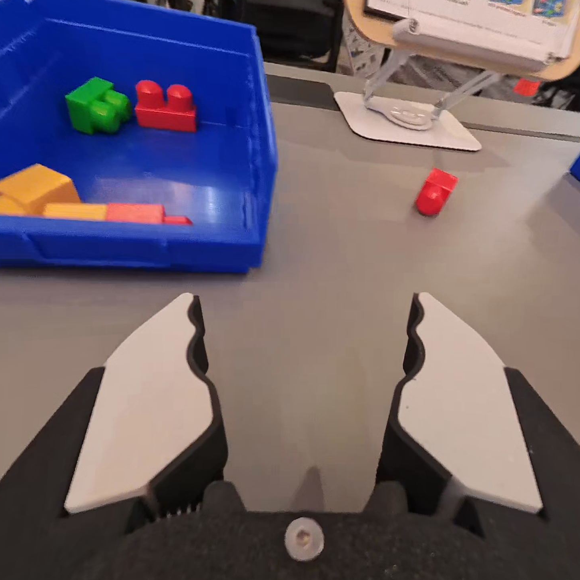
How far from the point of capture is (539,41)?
411mm

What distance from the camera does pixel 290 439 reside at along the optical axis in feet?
0.614

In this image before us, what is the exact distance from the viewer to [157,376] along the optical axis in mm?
84

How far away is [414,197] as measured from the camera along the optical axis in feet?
1.299

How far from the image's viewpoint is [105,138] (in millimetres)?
373

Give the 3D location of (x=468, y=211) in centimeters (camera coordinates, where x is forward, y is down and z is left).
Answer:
(39.4, -9.4, -22.0)

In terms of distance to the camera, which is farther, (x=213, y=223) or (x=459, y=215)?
(x=459, y=215)

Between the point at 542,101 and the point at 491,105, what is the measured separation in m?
3.369

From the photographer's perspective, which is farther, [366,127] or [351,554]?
[366,127]

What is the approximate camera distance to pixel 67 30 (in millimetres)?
366

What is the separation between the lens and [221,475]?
0.558 feet

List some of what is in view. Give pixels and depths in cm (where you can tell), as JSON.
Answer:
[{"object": "red two-stud block", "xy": [165, 108], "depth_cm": 39.8}, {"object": "blue bin", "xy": [253, 164]}, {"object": "grey table", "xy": [341, 243], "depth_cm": 31.8}, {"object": "red-orange block", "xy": [135, 213], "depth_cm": 25.1}, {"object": "green block", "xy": [95, 105], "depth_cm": 36.1}, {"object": "small red one-stud block", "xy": [436, 192], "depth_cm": 35.7}]

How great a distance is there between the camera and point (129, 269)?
259mm

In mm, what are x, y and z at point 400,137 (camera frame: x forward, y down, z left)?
(500, -227, -169)

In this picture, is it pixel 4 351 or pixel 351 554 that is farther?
pixel 4 351

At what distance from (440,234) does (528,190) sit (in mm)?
225

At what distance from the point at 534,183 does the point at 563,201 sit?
0.157 ft

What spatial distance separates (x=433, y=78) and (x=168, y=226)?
415.9 centimetres
